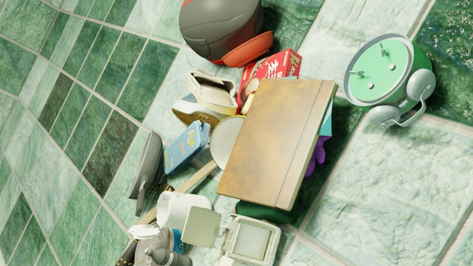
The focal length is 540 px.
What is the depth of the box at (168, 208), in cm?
112.1
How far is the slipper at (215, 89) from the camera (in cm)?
115.6
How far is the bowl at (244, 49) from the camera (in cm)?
115.5
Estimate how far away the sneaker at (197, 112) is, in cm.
123.3
